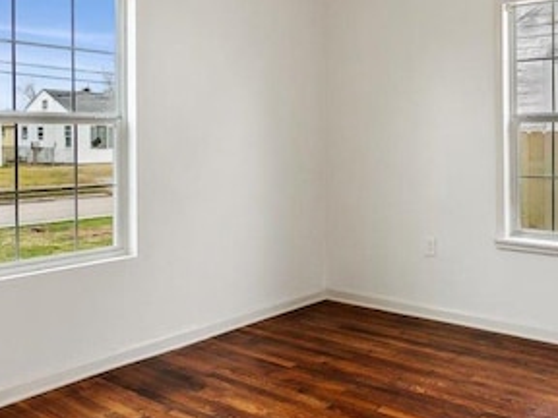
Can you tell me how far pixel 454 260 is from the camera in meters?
4.48

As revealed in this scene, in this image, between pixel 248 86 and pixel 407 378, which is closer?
pixel 407 378

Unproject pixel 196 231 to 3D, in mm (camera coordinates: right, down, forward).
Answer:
(-504, 128, 4381)

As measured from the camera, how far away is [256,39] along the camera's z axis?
460 cm

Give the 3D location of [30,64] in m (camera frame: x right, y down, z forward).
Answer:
(-1.28, -0.77, 3.63)

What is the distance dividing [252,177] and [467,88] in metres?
1.60

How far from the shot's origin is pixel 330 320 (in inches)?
187

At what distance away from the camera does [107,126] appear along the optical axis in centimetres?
398

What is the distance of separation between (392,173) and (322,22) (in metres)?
1.33

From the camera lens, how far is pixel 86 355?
3906 mm

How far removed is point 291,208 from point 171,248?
1.08 m

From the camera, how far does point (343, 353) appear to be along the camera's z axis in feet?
13.3

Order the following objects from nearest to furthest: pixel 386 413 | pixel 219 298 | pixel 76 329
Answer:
pixel 386 413 → pixel 76 329 → pixel 219 298

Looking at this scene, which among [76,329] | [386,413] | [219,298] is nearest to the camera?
[386,413]

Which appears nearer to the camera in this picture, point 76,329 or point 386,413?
point 386,413

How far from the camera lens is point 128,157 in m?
4.03

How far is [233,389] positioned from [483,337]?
5.35 ft

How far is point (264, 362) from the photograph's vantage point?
156 inches

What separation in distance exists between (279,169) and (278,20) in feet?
3.55

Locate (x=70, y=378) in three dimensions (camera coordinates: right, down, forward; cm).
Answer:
(-107, 87, 382)

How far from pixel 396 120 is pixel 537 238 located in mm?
1296

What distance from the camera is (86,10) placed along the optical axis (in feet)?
12.5
